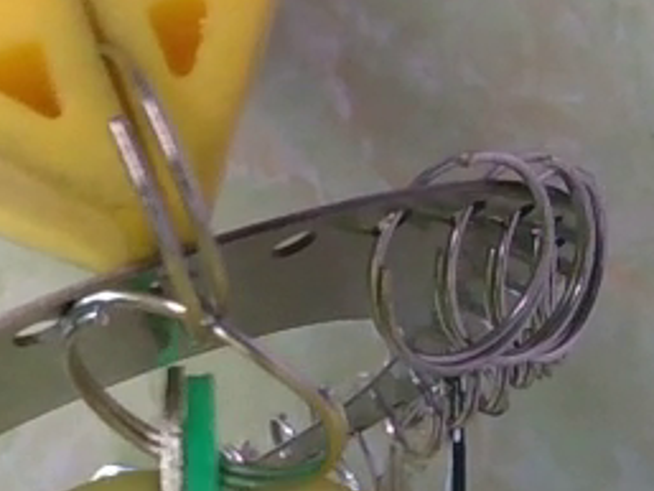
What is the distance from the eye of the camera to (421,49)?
35.2 centimetres

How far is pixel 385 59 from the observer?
34.8 centimetres

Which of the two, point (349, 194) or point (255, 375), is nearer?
point (255, 375)

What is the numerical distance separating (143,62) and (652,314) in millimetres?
278

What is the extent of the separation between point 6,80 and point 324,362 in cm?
23.4

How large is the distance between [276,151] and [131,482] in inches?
9.55

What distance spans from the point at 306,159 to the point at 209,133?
0.830ft

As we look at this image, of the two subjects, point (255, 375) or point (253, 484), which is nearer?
point (253, 484)

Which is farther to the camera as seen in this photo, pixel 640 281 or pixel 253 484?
pixel 640 281

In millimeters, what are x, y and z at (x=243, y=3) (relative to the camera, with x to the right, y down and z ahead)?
(-6, -18, 73)

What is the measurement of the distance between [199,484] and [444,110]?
0.274 m

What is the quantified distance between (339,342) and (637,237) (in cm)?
10.5

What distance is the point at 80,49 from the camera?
2.70 inches

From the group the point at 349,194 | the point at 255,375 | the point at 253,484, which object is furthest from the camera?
the point at 349,194

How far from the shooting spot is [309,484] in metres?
0.088

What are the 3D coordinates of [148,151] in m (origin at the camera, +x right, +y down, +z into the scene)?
(-0.013, -0.007, 0.072)

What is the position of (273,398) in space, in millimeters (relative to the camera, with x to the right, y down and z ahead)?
(-16, 43, 289)

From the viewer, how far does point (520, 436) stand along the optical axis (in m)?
0.299

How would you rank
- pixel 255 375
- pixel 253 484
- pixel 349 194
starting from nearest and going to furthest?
pixel 253 484, pixel 255 375, pixel 349 194

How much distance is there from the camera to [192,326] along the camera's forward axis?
0.085 metres

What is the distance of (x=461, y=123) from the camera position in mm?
342

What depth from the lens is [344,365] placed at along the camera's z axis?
0.298m

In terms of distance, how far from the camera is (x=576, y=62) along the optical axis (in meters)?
0.361
